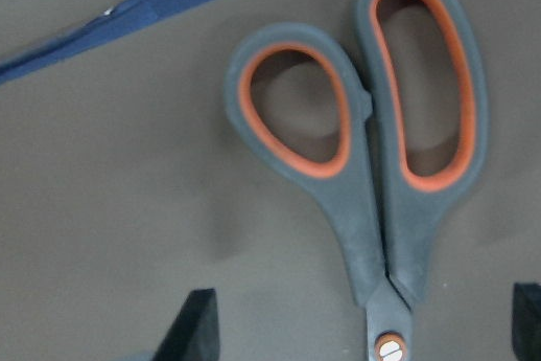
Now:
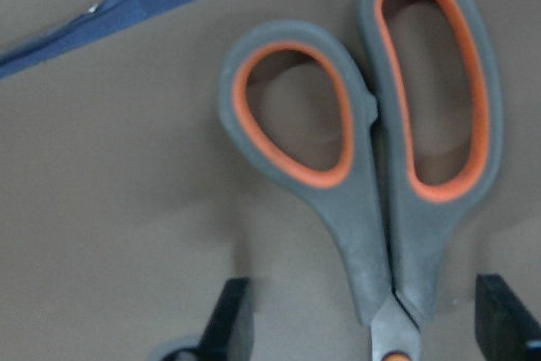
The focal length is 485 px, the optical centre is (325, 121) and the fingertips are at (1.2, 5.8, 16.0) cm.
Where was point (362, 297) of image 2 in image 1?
[358, 280]
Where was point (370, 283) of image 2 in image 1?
[365, 267]
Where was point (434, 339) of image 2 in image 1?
[425, 320]
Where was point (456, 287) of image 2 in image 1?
[446, 270]
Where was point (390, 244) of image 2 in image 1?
[383, 230]
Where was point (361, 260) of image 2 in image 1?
[357, 245]
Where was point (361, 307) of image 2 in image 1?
[358, 289]
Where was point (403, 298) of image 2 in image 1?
[396, 281]
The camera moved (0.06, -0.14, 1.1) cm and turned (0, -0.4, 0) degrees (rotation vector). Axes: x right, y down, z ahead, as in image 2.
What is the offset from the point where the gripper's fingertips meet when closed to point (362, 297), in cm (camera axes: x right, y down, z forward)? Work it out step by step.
In image 1: (358, 280)
Lens distortion: small
Without the rotation = (358, 280) rotated by (0, 0.4, 0) degrees = (361, 280)
Shift in y = 280 - 297 = -17 px
Pixels from centre = 280 - 121 = 159 px
Depth = (focal length * move down - pixels from centre * move ahead) / shift = (485 * (-0.14) - 159 * 1.1) / (-17) = (-67.9 - 174.9) / (-17) = -242.8 / (-17) = 14.3 cm
Right of the camera = (x - centre x) * depth / focal length = (362 - 325) * 14.3 / 485 = 1.1 cm
Down from the camera = (y - centre y) * depth / focal length = (297 - 121) * 14.3 / 485 = 5.2 cm
Offset = (right, down, depth) - fingertips = (1.1, 5.2, 14.3) - (1.2, 5.8, 16.0) = (-0.1, -0.6, -1.7) cm
Between the fingers? yes
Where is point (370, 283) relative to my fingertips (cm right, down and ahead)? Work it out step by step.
In image 1: (365, 267)
Lens distortion: small
Without the rotation = (365, 267) rotated by (0, 0.4, 0) degrees = (368, 267)
Shift in y = 267 - 283 = -16 px
Pixels from centre = 267 - 121 = 146 px
Depth = (focal length * move down - pixels from centre * move ahead) / shift = (485 * (-0.14) - 146 * 1.1) / (-16) = (-67.9 - 160.6) / (-16) = -228.5 / (-16) = 14.3 cm
Right of the camera = (x - centre x) * depth / focal length = (370 - 325) * 14.3 / 485 = 1.3 cm
Down from the camera = (y - centre y) * depth / focal length = (283 - 121) * 14.3 / 485 = 4.8 cm
Offset = (right, down, depth) - fingertips = (1.3, 4.8, 14.3) - (1.2, 5.8, 16.0) = (0.1, -1.0, -1.7) cm
Between the fingers? maybe
